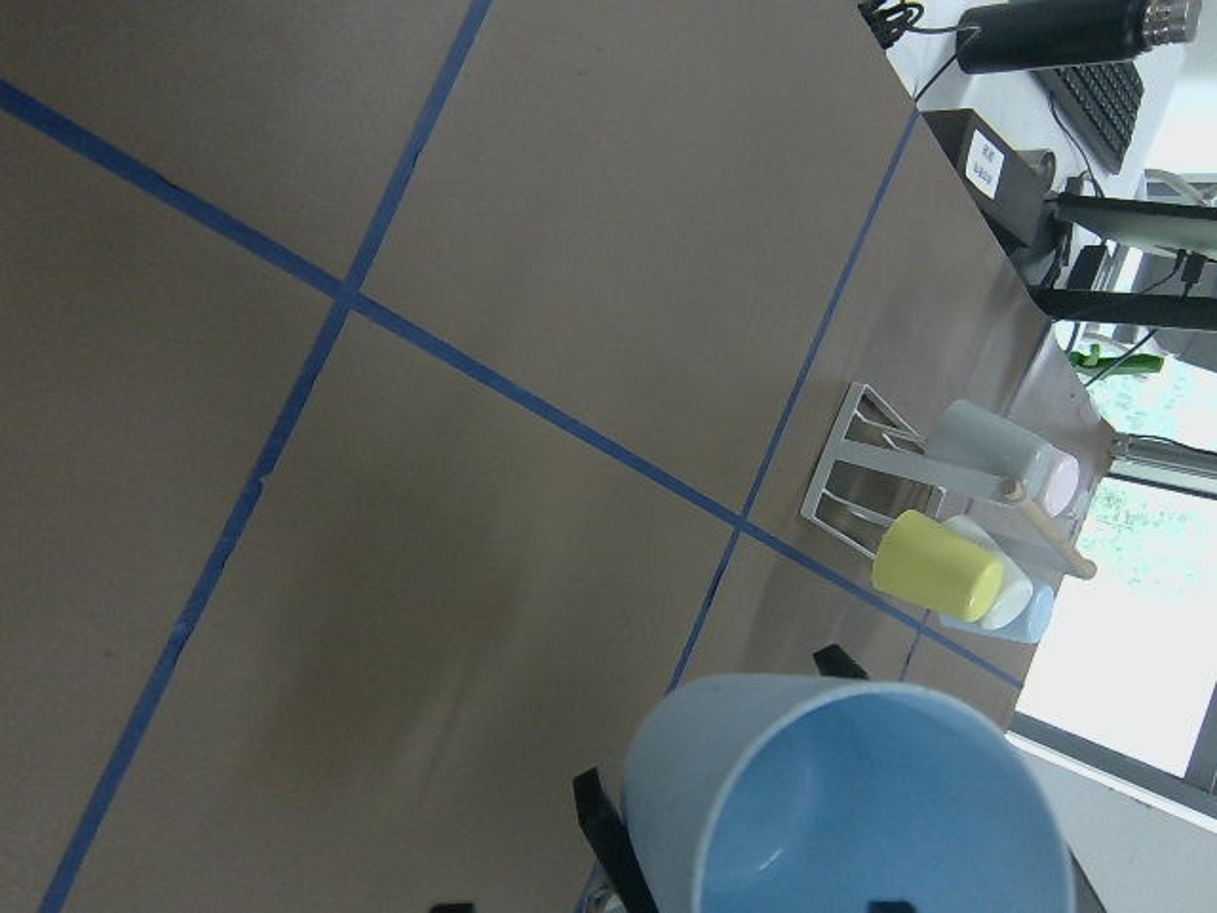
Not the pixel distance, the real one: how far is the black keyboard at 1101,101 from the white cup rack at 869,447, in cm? about 83.1 cm
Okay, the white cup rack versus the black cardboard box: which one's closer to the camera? the white cup rack
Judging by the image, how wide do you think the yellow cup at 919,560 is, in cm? about 6.4 cm
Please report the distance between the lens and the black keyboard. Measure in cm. about 124.0 cm
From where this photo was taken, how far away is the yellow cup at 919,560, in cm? about 71.3 cm
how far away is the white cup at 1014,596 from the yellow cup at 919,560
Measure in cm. about 10.2 cm
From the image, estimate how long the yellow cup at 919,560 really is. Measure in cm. about 10.0 cm
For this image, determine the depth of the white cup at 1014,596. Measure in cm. about 74.4 cm
